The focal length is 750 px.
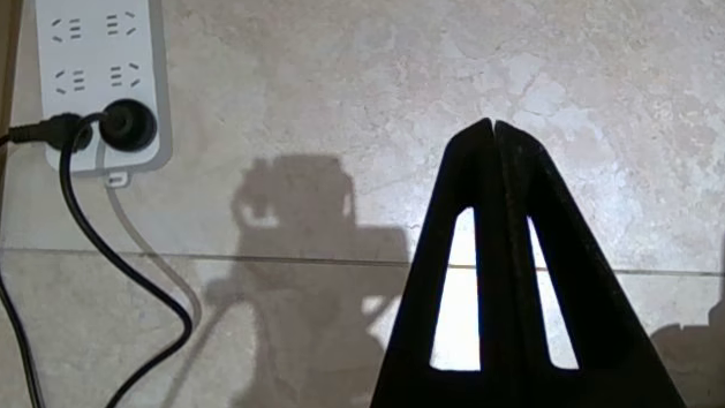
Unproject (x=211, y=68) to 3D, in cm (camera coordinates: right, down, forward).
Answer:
(-12.4, -11.2, 63.1)

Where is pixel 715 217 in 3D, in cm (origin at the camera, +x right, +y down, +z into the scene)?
(29.6, 1.2, 60.6)

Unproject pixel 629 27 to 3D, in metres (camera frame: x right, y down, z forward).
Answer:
(0.229, -0.151, 0.620)

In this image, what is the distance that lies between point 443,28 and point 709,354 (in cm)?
35.0

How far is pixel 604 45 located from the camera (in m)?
0.620

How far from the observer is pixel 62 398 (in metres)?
0.617

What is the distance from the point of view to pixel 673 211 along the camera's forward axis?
0.608 metres

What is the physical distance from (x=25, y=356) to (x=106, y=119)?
20.2 centimetres

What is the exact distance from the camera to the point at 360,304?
0.613 metres

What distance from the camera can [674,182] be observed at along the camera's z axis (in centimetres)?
61.0

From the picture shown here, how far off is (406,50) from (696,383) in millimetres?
365

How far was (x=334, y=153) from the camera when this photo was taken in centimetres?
62.2

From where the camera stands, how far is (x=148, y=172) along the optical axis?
62.6 cm

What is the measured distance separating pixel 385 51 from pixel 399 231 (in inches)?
5.94

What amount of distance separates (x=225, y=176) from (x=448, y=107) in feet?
0.630

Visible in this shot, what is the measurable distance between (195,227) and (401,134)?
0.602 feet

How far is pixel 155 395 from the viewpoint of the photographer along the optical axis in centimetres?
61.4

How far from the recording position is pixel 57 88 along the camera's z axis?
0.599 metres
